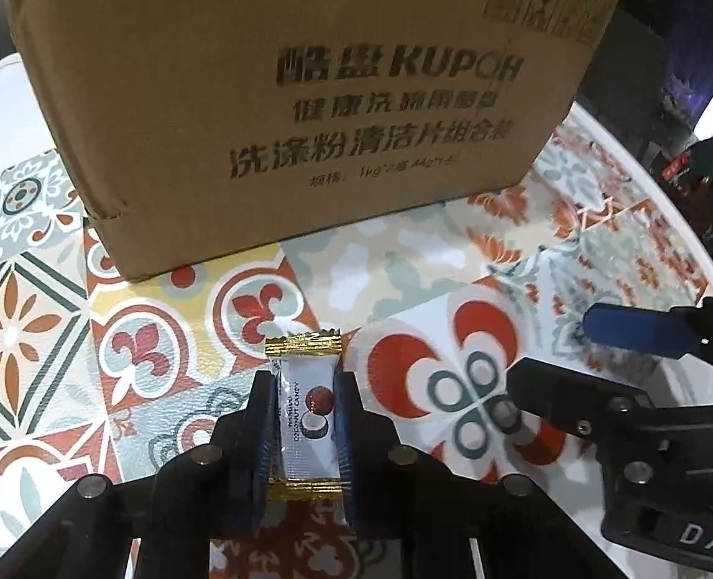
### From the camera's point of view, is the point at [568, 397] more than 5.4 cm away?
yes

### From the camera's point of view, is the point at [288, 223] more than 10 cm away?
yes

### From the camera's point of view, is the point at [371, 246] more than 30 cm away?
no

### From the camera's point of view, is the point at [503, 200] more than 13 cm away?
yes

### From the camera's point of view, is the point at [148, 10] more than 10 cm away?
no

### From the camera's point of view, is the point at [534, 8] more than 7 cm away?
yes

